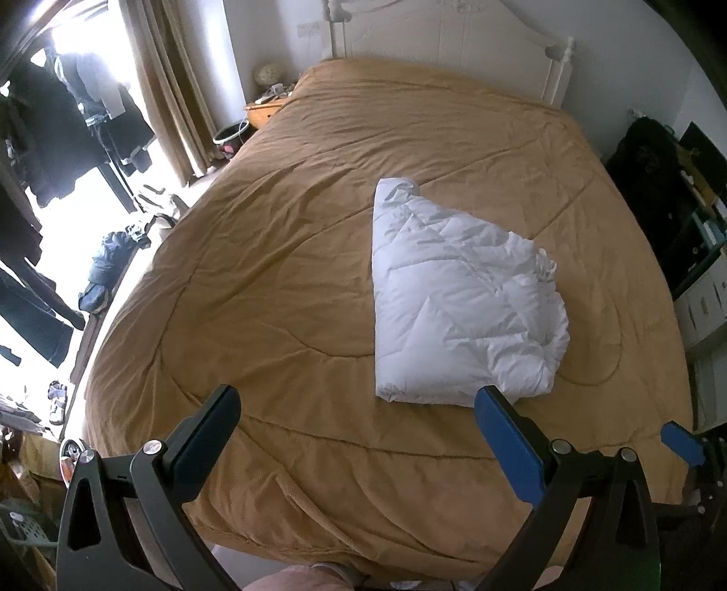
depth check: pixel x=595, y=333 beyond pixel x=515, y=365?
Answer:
Yes
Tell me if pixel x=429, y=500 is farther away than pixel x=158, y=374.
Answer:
No
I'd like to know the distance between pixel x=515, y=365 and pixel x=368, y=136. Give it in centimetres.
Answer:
73.2 cm
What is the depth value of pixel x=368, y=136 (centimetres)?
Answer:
73.1 cm
